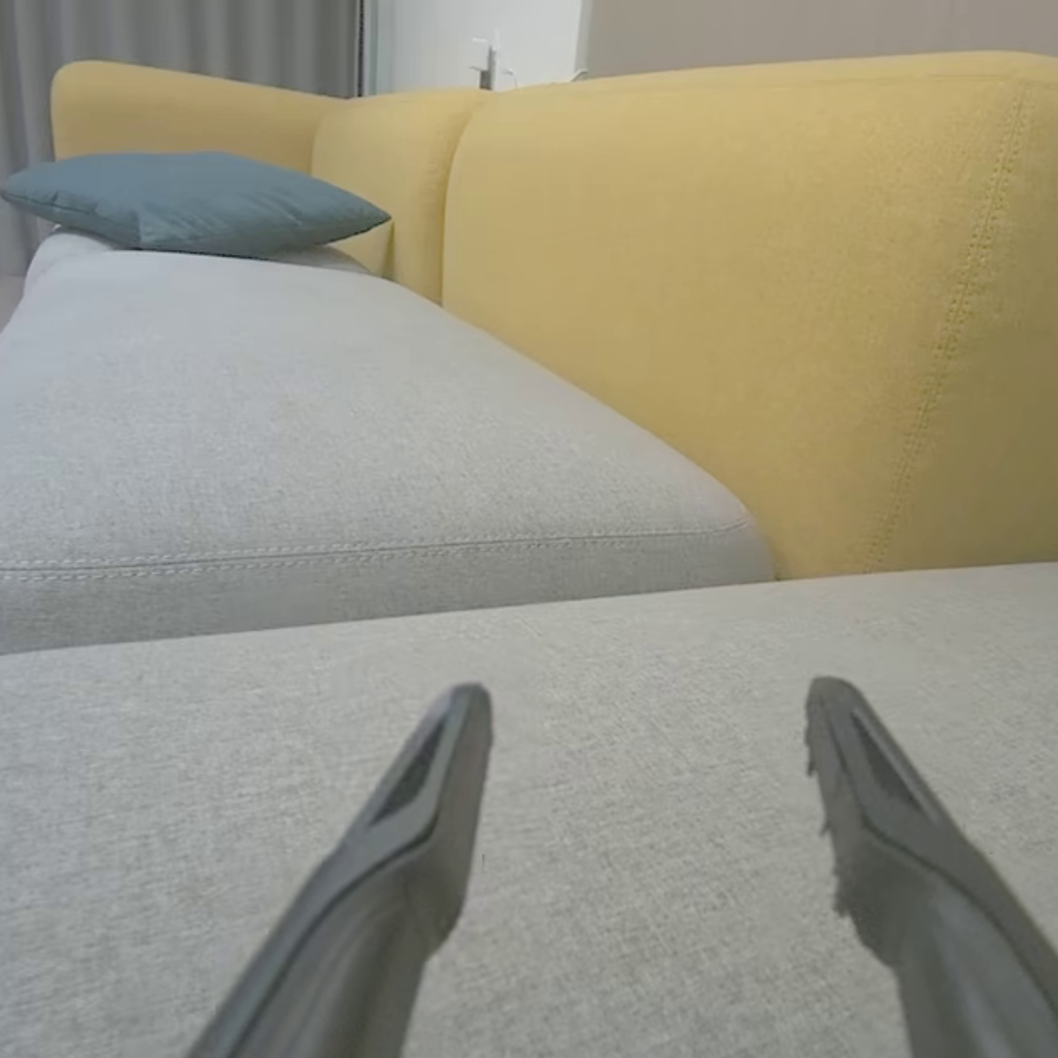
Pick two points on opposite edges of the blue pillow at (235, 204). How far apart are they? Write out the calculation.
Real size ~ 64.2 cm
Opposite edges: (2, 189), (387, 214)
Size in pixels = sqrt((387 - 2)**2 + (214 - 189)**2) = 386 px
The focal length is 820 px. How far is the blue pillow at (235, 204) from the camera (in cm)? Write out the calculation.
Distance = focal length * real size / size in pixels = 820 * 64.2 / 386 = 136.4 cm
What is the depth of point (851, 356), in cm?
59.7
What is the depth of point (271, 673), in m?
0.27
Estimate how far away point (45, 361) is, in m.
0.61
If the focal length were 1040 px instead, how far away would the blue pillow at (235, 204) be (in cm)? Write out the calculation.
Distance = focal length * real size / size in pixels = 1040 * 64.2 / 386 = 173.0 cm
